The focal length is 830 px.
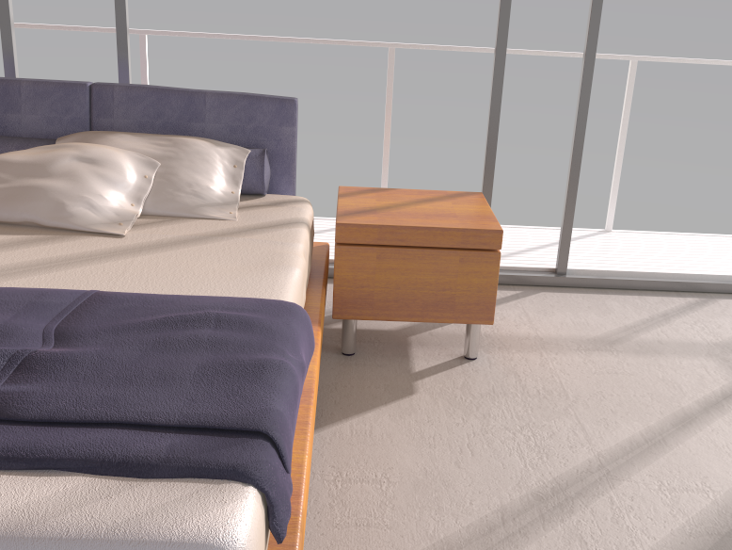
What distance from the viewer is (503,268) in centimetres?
422

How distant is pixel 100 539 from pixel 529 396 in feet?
6.51

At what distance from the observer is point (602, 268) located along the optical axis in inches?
167

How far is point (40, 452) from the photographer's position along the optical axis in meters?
1.54

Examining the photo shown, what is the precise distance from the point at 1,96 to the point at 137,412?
2.23 metres

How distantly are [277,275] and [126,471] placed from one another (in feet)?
3.53

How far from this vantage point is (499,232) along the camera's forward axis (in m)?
3.10

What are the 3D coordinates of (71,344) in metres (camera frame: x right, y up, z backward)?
(-0.68, -0.16, -1.95)

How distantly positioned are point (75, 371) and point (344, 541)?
0.88 m

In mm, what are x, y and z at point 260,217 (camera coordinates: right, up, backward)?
(-389, 213, -3081)

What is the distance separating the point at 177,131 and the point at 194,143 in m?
0.24

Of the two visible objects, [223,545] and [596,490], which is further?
[596,490]

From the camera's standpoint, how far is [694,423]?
116 inches

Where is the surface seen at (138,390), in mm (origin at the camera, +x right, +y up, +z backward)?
(-476, -242, -1764)

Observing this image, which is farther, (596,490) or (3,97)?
(3,97)

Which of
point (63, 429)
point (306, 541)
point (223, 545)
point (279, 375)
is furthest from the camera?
point (306, 541)

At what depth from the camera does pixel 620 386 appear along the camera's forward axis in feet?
10.5

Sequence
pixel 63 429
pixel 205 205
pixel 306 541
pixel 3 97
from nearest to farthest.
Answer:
pixel 63 429 → pixel 306 541 → pixel 205 205 → pixel 3 97

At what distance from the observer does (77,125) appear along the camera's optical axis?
343cm

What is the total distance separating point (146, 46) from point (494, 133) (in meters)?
1.96

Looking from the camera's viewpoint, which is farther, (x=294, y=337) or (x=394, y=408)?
(x=394, y=408)

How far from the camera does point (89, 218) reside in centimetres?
284

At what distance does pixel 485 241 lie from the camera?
312cm
